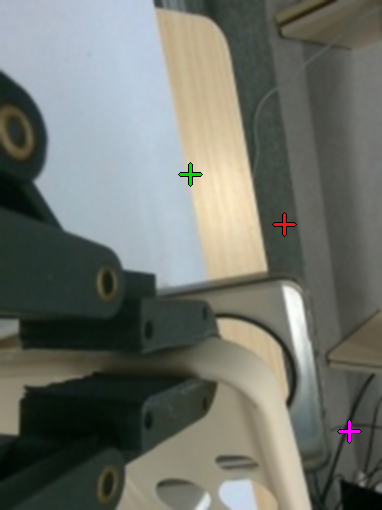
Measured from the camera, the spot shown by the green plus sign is 0.35 m away.
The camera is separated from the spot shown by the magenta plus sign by 1.79 m.
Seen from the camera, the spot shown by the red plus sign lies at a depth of 1.59 m.
